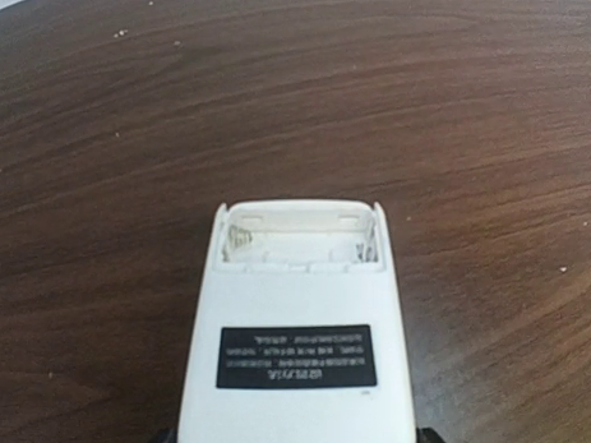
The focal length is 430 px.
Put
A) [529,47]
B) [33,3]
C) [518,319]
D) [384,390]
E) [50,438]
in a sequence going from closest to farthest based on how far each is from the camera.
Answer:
1. [384,390]
2. [50,438]
3. [518,319]
4. [529,47]
5. [33,3]

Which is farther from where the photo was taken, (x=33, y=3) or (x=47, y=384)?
(x=33, y=3)

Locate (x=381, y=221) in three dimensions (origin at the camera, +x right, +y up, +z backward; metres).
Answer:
(0.026, 0.000, -0.130)

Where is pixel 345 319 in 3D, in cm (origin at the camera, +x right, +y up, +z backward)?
(1.2, -2.4, -10.3)

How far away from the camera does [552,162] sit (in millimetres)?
189

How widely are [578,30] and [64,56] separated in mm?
403

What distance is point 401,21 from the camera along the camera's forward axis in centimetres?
27.0

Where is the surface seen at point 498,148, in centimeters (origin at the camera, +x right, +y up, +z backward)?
(10.0, 3.6, -19.4)

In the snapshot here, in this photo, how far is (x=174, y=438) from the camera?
0.278ft

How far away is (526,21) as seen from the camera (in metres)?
0.28

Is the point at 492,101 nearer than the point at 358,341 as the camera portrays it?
No

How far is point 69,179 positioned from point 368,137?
0.486 feet

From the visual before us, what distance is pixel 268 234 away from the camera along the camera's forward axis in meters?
0.13

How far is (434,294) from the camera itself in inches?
5.94

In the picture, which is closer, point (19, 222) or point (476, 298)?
point (476, 298)

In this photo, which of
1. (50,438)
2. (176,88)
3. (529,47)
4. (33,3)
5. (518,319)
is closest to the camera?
(50,438)

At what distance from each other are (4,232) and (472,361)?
0.691 ft

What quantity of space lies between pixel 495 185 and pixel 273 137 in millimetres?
106

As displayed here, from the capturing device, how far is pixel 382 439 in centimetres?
8.1

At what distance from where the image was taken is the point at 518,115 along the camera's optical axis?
8.24 inches

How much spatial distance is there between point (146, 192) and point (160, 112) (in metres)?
0.06

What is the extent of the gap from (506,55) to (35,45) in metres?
0.35

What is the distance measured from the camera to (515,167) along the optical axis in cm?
18.7
